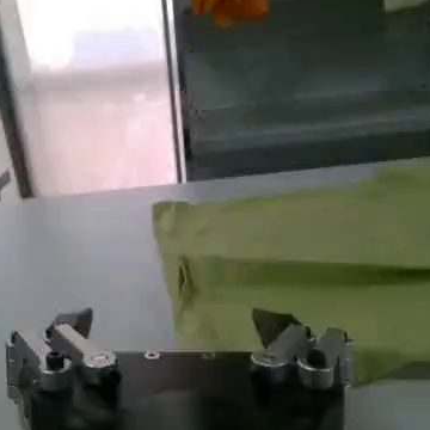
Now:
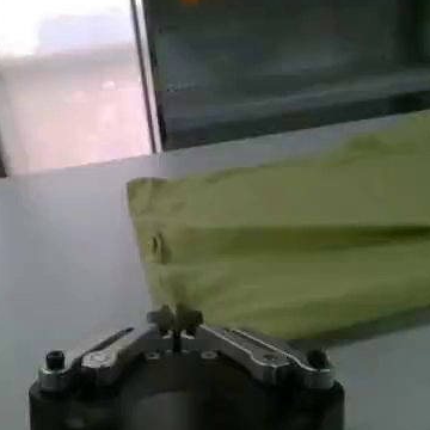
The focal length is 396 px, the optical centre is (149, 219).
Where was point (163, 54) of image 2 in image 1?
[193, 74]
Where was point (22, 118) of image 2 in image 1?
[49, 131]
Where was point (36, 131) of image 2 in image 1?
[63, 144]
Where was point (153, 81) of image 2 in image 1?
[181, 105]
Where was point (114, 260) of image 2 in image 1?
[122, 310]
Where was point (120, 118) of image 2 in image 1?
[146, 136]
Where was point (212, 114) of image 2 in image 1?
[239, 138]
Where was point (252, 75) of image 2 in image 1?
[284, 100]
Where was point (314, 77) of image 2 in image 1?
[349, 104]
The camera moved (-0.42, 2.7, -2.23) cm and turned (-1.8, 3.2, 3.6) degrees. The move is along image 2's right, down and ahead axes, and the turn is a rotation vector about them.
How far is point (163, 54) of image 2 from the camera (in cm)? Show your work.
In image 1: (193, 74)
Lens distortion: small
With the camera's turn undone = (193, 74) rotated by (1.8, -3.2, -3.6) degrees = (161, 59)
Disparity in y = 59 - 54 = 5 px, too small to triangulate
Estimated depth ~ 136.5 cm
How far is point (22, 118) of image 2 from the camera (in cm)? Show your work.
In image 1: (49, 131)
Lens distortion: small
With the camera's turn undone = (49, 131) rotated by (1.8, -3.2, -3.6) degrees = (18, 124)
Disparity in y = 124 - 118 = 6 px, too small to triangulate
Estimated depth ~ 166.8 cm
